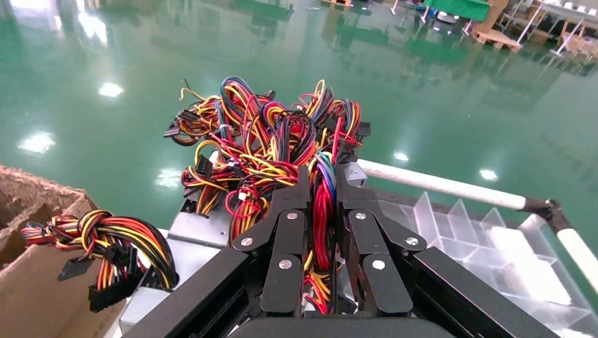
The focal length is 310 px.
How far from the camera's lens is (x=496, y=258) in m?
0.50

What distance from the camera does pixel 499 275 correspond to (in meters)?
0.50
